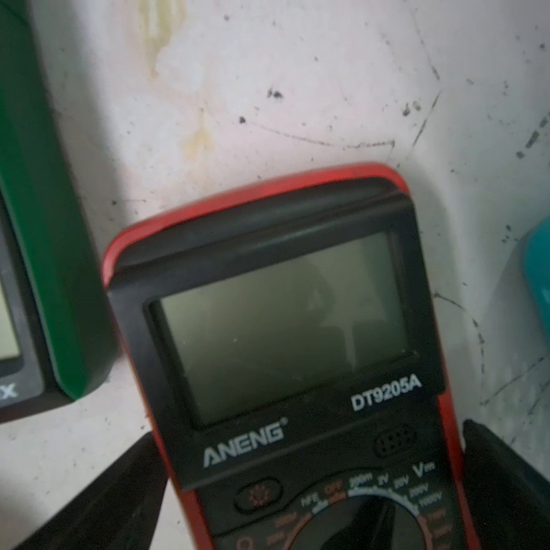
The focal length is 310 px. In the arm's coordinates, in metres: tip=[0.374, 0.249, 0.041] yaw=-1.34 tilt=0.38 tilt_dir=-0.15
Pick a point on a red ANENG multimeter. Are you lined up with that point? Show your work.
Red ANENG multimeter: pixel (261, 440)
Where the gripper would land: (312, 445)
Gap right in the picture: about -0.016 m
Gap up in the picture: about 0.011 m
Picture right, in the arm's axes = (cos(yaw), sin(yaw)) = (cos(-1.34), sin(-1.34)) = (0.229, -0.973)
Picture up, in the arm's axes = (-sin(yaw), cos(yaw)) = (0.973, 0.229)
Move = gap right * picture right + gap up * picture up = -0.016 * (0.229, -0.973) + 0.011 * (0.973, 0.229) = (0.007, 0.018) m
Target = tip + move = (0.374, 0.249) + (0.007, 0.018) = (0.381, 0.267) m
Distance to move = sqrt(0.007^2 + 0.018^2) = 0.019 m
Lined up (within 0.02 m)? 0.019 < 0.02, so yes
